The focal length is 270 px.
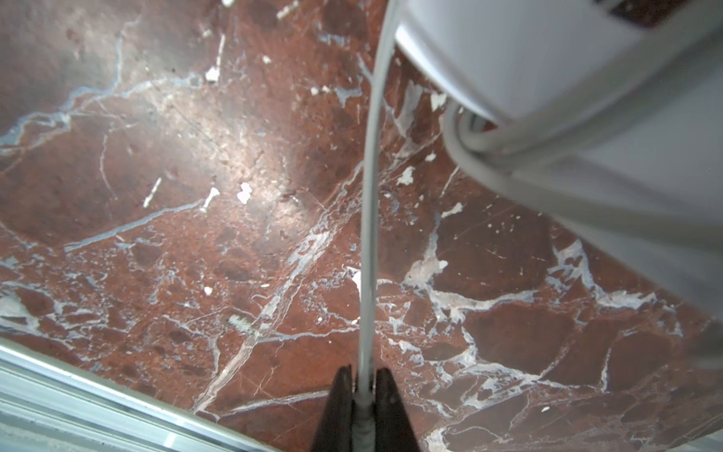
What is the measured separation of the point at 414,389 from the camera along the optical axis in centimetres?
19.4

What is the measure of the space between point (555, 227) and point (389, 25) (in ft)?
0.38

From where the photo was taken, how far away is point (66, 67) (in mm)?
87

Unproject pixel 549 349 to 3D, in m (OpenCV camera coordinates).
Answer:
(0.128, 0.078, 0.186)

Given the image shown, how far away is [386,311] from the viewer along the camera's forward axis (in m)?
0.15

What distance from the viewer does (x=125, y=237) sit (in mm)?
117

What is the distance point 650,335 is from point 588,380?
0.169ft

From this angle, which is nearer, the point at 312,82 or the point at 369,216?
the point at 312,82

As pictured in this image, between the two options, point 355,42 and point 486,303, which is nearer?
point 355,42

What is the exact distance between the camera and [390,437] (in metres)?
0.06

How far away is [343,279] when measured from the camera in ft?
0.46

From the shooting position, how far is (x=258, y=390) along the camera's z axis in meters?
0.18

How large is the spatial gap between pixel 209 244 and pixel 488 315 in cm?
15.6

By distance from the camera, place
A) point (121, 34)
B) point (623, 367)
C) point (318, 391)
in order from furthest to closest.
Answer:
point (623, 367) > point (318, 391) > point (121, 34)

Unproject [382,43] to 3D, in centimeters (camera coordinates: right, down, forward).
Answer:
(0.7, -5.7, 9.1)

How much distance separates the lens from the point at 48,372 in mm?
151

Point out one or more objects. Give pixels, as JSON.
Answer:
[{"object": "white cable", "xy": [369, 211]}]

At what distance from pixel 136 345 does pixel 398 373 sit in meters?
0.15
